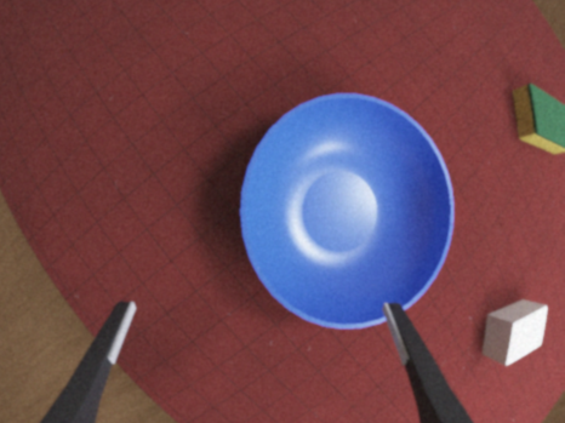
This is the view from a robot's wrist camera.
Judging by the wrist camera, the tool tip reaches alignment with the sponge at [540, 119] by moving up.
Judging by the wrist camera, the tool tip reaches alignment with the point at [531, 306] by moving down.
Judging by the wrist camera, the tool tip reaches alignment with the block at [514, 331] by moving down.
Judging by the wrist camera, the tool tip reaches alignment with the point at [319, 164] by moving up.
The remaining forward travel before the fingers are even with the sponge at [540, 119] is 0.17 m.
In the gripper's forward direction, the gap from the tips to the bowl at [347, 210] measures 0.12 m.
